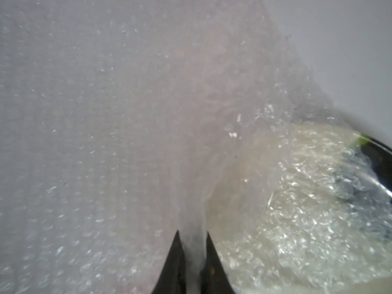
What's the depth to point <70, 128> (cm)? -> About 12.3 cm.
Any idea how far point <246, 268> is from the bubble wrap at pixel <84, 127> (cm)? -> About 14.8 cm.
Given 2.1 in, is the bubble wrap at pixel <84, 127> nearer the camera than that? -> No.
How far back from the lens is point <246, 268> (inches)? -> About 4.3 in.
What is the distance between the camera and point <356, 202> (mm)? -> About 107 mm.
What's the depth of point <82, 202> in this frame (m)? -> About 0.116 m.
